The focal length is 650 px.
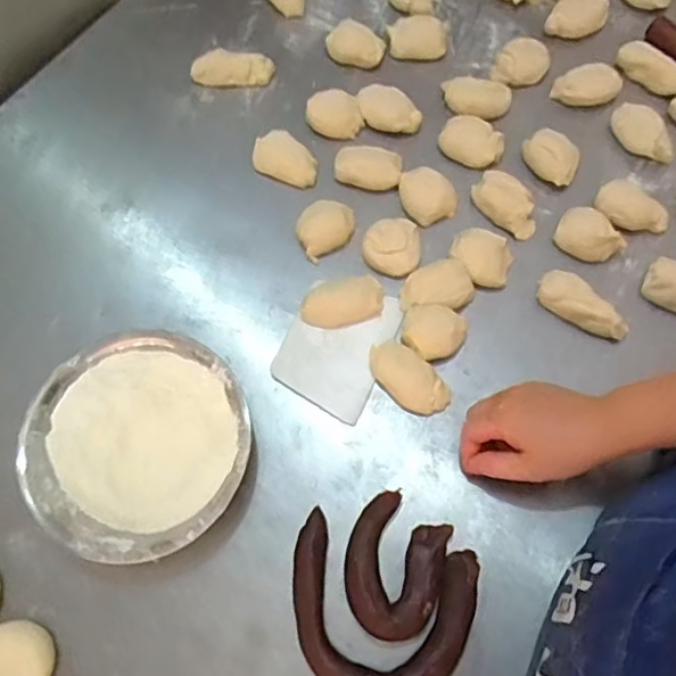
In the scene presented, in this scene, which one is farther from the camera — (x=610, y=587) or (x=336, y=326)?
(x=336, y=326)

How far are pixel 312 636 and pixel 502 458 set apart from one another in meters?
0.210

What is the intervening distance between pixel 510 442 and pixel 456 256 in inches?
7.66

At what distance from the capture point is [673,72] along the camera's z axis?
2.313 ft

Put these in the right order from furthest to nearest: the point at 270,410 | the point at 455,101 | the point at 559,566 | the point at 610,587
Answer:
the point at 455,101
the point at 270,410
the point at 559,566
the point at 610,587

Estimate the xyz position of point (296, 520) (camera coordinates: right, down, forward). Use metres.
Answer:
(-0.036, 0.157, 0.559)

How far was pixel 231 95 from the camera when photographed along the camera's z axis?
0.743 m

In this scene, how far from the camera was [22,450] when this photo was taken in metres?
0.554

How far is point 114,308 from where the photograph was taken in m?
0.654

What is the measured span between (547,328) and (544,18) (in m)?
0.391

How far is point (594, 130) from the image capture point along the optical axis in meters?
0.695

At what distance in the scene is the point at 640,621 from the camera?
14.91 inches

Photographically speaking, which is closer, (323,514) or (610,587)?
(610,587)

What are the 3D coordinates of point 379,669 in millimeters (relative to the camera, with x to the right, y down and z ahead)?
(33, 267, 523)

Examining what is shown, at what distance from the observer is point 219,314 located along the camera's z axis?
2.100 feet

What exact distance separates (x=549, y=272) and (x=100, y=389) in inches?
17.00

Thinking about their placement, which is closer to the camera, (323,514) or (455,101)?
(323,514)

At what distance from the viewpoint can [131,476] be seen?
1.846ft

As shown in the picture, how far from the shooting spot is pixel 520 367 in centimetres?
62.0

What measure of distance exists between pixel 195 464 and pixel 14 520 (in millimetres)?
174

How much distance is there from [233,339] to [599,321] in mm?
346

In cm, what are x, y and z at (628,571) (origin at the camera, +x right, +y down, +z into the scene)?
(18.4, 14.8, 41.1)

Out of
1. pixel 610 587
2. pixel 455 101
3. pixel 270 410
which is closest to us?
pixel 610 587
